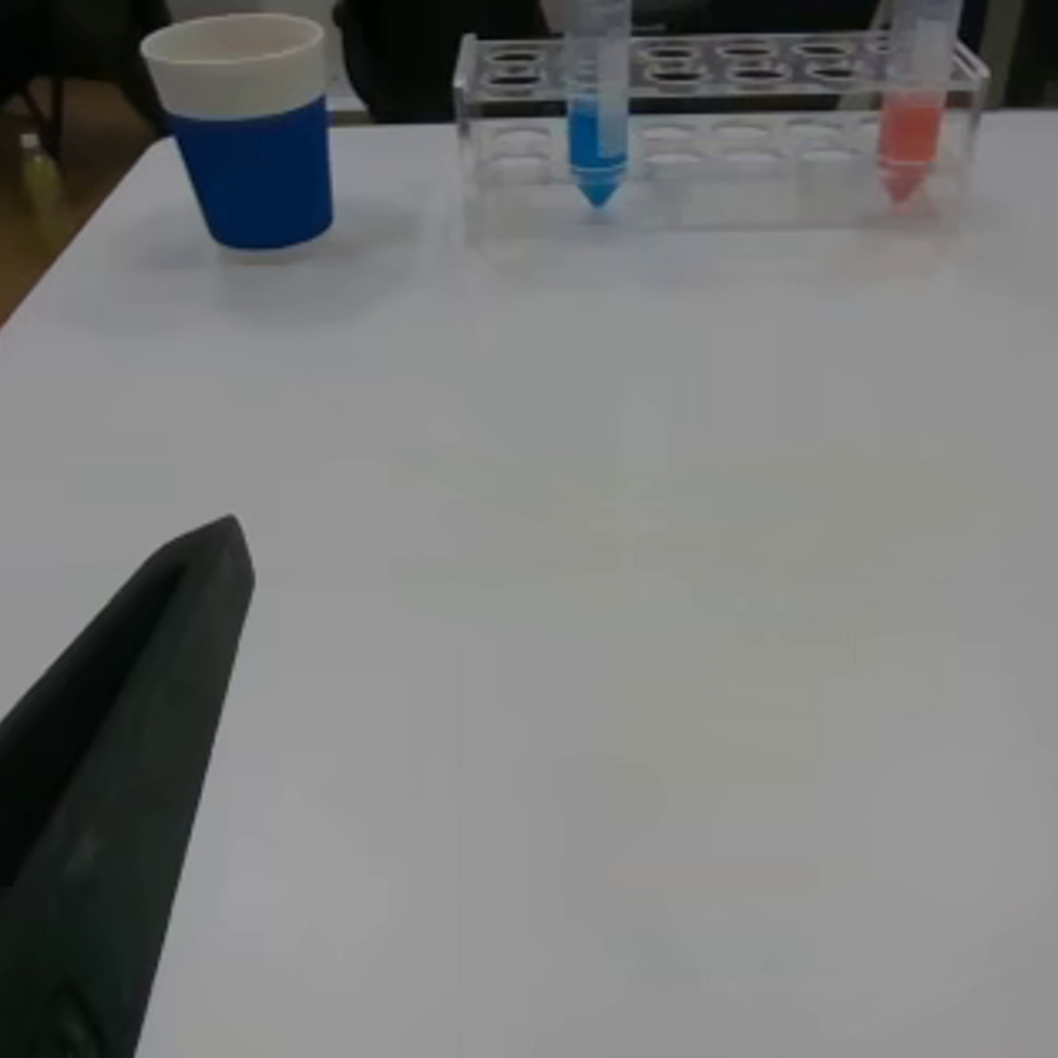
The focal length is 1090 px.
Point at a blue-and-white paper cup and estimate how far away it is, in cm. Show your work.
Position in the image: (236, 65)
Edge pixels: (177, 136), (327, 128)
Span in the image = sqrt((327 - 177)**2 + (136 - 128)**2) = 150 px
True span ~ 6.4 cm
Distance = focal length * true span / span in the image = 1090 * 6.4 / 150 = 46.5 cm
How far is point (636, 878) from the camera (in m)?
0.257
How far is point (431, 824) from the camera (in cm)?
26.9
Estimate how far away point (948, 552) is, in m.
0.344
